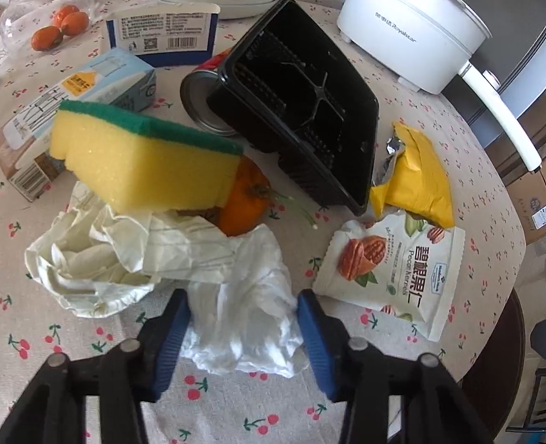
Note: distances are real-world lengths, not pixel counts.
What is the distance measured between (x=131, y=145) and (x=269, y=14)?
0.11 metres

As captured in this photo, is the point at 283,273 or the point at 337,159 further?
the point at 337,159

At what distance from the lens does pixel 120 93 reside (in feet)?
0.41

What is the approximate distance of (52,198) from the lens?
0.378 ft

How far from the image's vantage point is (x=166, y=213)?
88 mm

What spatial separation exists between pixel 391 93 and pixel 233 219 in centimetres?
27.8

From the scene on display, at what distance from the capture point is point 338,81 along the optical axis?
0.18 meters

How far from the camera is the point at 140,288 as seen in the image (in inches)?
3.37

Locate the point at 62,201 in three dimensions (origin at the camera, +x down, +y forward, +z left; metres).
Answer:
(-0.014, 0.117, 0.126)

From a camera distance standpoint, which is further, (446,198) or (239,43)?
(446,198)

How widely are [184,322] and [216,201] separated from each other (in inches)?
2.11

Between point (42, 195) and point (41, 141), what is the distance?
0.128ft

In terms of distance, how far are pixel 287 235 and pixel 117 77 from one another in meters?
0.15

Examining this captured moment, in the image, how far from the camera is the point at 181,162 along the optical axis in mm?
80

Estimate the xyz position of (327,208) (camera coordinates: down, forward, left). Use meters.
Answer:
(-0.009, 0.168, -0.036)

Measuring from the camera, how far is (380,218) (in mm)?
165

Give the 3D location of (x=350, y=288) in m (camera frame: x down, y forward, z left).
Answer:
(0.037, 0.137, -0.044)

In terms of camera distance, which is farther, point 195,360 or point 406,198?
point 406,198

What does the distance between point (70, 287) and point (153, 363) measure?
0.137 ft

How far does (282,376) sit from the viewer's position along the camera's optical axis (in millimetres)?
118

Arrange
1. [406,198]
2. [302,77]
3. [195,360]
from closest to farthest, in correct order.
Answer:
[195,360], [302,77], [406,198]

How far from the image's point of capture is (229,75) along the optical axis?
0.09 metres

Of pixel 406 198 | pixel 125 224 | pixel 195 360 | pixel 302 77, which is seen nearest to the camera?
pixel 125 224
